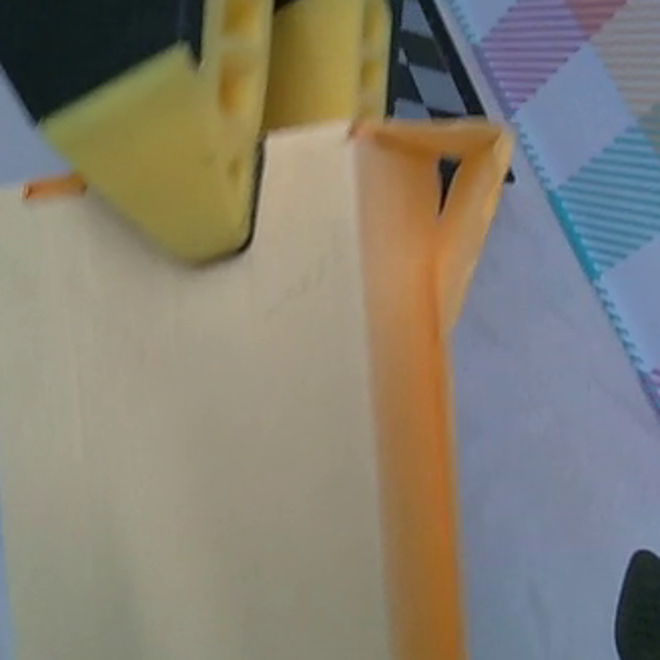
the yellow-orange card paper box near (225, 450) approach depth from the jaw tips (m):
0.057
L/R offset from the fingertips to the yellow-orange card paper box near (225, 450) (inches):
0.5 left
